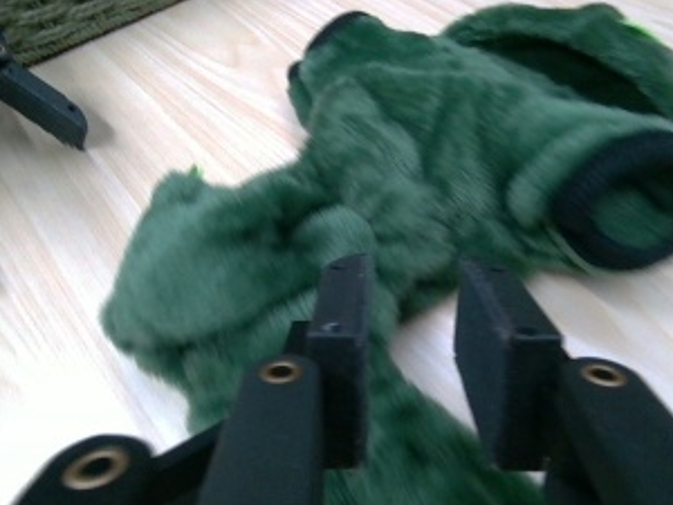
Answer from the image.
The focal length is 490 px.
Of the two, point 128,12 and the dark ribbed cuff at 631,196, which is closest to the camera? the dark ribbed cuff at 631,196
